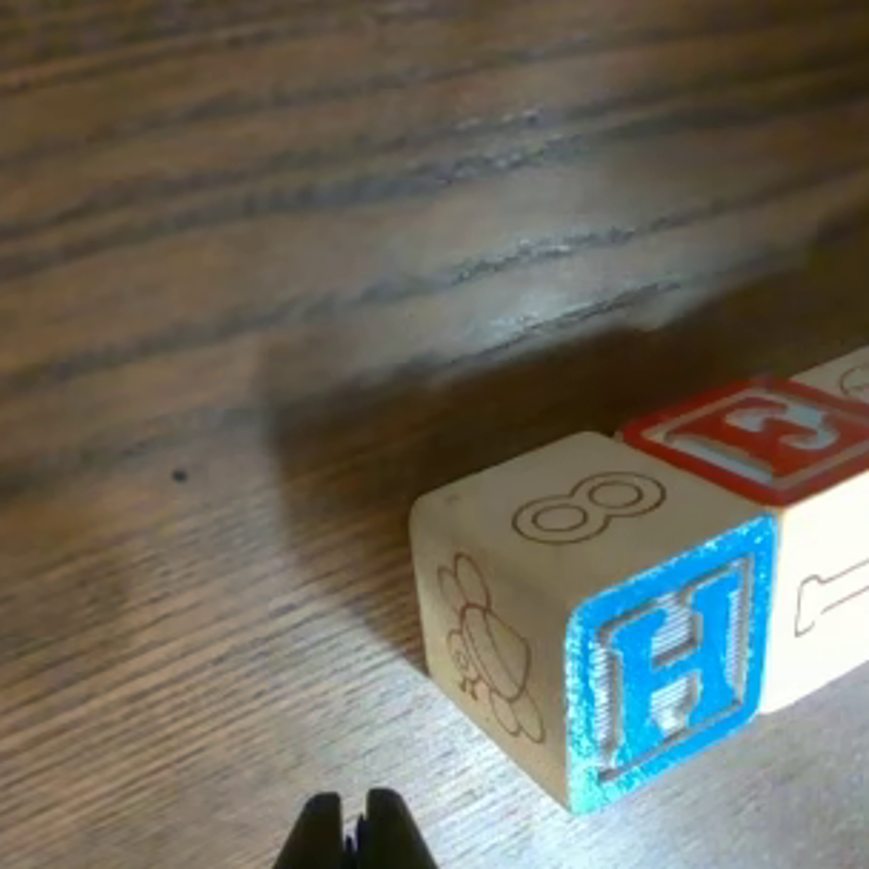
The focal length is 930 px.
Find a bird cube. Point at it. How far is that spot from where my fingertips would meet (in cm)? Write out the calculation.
Where the fingertips would meet: at (353, 841), depth ≈ 9.5 cm
Bird cube: at (593, 555), depth ≈ 10.0 cm
Ahead = object depth − fingertip depth = 10.0 − 9.5 = 0.5 cm
Right of the fingertips ≈ 2.6 cm
Down from the fingertips ≈ -2.9 cm
Total distance = √(ahead² + right² + down²) = √(0.5² + 2.6² + (-2.9)²) = 3.9 cm
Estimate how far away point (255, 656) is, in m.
0.116
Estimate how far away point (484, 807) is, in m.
0.146
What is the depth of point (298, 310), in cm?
10.3
